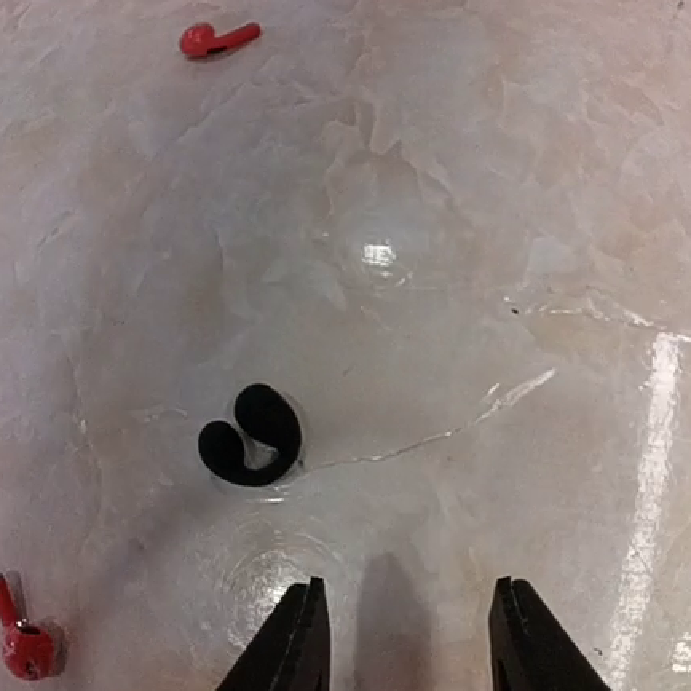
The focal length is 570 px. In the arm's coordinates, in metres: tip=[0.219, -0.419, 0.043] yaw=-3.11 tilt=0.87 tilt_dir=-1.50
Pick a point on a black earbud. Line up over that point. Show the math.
Black earbud: at (262, 412)
Going straight down, the gripper lands at: (414, 595)
Error right in the image ≈ -0.039 m
Error up in the image ≈ 0.046 m
Image right, in the arm's axes = (cos(yaw), sin(yaw)) = (cos(-3.11), sin(-3.11)) = (-1.000, -0.032)
Image up, in the arm's axes = (-sin(yaw), cos(yaw)) = (0.032, -1.000)
Move = error right × image right + error up × image up = -0.039 × (-1.000, -0.032) + 0.046 × (0.032, -1.000) = (0.040, -0.045) m
Target = tip + move = (0.219, -0.419) + (0.040, -0.045) = (0.259, -0.464) m
Distance to move = √(0.040² + (-0.045)²) = 0.060 m
Lined up before moving (within 0.02 m)? 0.060 ≥ 0.02, so no
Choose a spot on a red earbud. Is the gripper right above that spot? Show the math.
Red earbud: at (198, 42)
Going straight down, the gripper lands at: (414, 595)
Error right in the image ≈ -0.078 m
Error up in the image ≈ 0.189 m
Image right, in the arm's axes = (cos(yaw), sin(yaw)) = (cos(-3.11), sin(-3.11)) = (-1.000, -0.032)
Image up, in the arm's axes = (-sin(yaw), cos(yaw)) = (0.032, -1.000)
Move = error right × image right + error up × image up = -0.078 × (-1.000, -0.032) + 0.189 × (0.032, -1.000) = (0.084, -0.187) m
Target = tip + move = (0.219, -0.419) + (0.084, -0.187) = (0.303, -0.606) m
Distance to move = √(0.084² + (-0.187)²) = 0.205 m
Lined up (within 0.02 m)? 0.205 ≥ 0.02, so no
